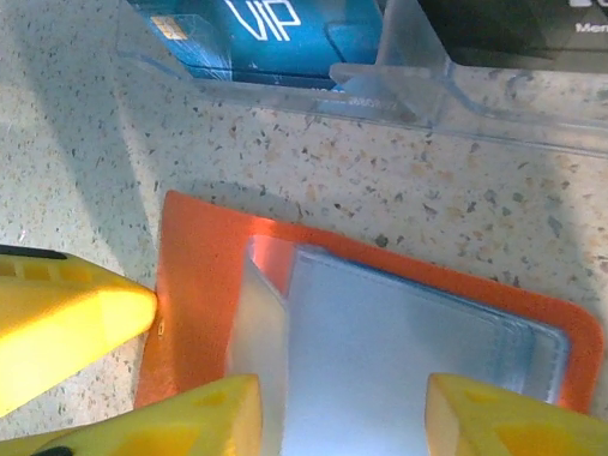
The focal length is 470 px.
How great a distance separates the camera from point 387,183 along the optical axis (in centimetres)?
12.1

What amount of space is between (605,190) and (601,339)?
2.9 centimetres

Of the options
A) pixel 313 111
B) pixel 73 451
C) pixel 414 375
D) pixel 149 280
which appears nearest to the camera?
pixel 73 451

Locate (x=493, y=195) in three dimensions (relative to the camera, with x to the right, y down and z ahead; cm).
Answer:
(4.3, -0.7, 10.3)

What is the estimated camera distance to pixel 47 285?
15.7 centimetres

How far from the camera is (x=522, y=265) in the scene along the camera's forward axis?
0.10 metres

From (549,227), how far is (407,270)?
0.03 meters

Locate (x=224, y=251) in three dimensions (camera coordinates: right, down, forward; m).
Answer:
(-0.026, 0.008, 0.157)

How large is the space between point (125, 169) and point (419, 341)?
0.483 feet

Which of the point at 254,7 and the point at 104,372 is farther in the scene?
the point at 104,372

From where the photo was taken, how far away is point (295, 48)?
11.4cm

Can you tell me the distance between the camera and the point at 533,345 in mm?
95

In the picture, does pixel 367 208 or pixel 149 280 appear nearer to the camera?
pixel 367 208

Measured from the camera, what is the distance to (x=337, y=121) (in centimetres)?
13.2

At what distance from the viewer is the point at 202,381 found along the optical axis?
0.16 metres

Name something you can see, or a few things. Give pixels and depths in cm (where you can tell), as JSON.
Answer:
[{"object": "clear tray", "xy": [431, 93]}, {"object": "credit cards", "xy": [264, 15], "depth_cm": 10.8}]

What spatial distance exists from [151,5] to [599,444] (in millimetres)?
142

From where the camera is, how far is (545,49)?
0.09m
